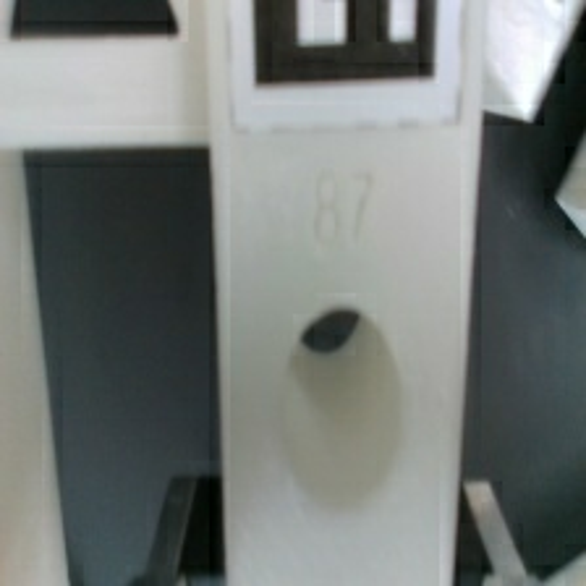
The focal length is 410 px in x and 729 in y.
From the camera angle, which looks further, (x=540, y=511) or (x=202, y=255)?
(x=540, y=511)

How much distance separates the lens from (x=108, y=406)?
0.542 ft

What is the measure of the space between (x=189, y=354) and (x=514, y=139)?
0.132m

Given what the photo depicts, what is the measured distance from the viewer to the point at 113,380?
164 millimetres

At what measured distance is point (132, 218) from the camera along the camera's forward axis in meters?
0.155

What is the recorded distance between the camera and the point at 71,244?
6.11 inches

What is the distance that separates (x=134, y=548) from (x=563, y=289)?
185 mm

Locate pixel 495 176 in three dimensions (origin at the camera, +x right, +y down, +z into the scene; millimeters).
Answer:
(75, -24, 157)

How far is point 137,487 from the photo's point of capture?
0.560 feet

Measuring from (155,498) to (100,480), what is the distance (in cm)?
2.2

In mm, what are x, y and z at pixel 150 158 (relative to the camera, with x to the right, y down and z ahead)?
(-54, -27, 152)

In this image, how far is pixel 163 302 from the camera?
16.0 centimetres

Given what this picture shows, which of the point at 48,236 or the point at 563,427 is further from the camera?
the point at 563,427

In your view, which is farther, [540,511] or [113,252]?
[540,511]

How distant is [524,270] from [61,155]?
0.580ft

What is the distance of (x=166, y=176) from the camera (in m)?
0.153

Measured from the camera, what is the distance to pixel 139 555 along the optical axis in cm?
17.5

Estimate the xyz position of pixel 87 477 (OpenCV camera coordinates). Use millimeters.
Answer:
(-85, 43, 169)

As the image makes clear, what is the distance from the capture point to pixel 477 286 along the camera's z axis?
0.163m

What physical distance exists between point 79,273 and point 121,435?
0.130ft

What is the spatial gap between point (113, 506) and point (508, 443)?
0.165 m
